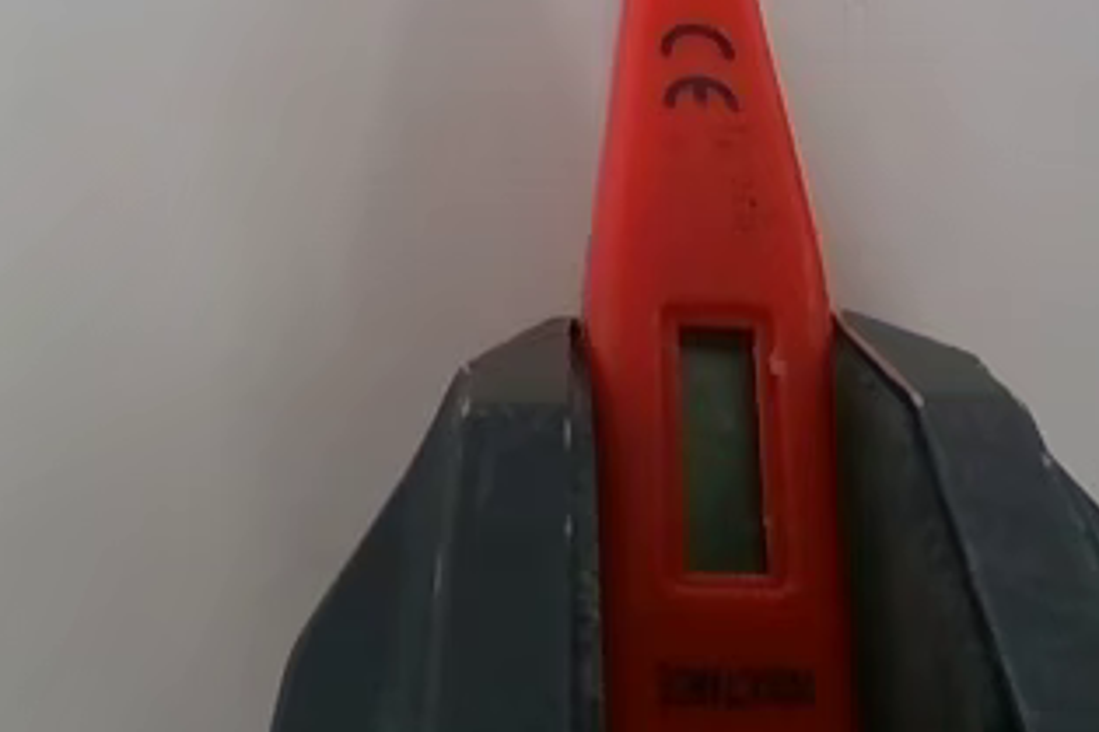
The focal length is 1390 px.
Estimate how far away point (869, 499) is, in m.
0.080
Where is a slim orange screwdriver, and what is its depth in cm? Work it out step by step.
Pixel: (705, 397)
Endpoints: (594, 371), (832, 364)
Size in pixels = sqrt((832 - 594)^2 + (371 - 364)^2) = 238 px
Real size: about 1.5 cm
Depth = focal length * real size / size in pixels = 1390 * 1.5 / 238 = 8.8 cm
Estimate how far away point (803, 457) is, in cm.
8.5
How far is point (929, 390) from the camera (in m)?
0.079
